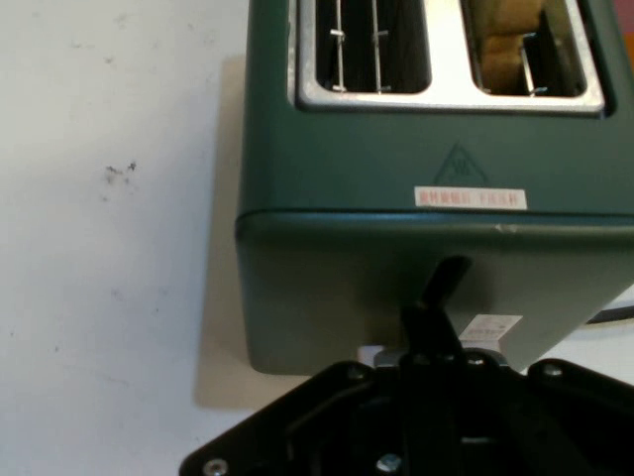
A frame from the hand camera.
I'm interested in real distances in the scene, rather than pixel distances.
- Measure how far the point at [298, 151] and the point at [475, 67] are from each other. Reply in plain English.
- 6.5 cm
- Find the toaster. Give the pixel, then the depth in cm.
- [395, 178], 16.5 cm
